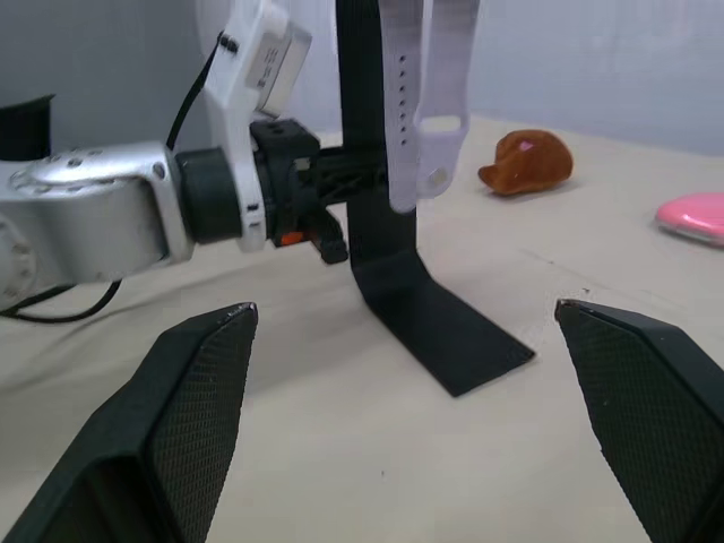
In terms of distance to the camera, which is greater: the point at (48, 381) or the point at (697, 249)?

The point at (697, 249)

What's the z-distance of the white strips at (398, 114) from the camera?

0.216 m

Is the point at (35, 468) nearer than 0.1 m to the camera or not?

No

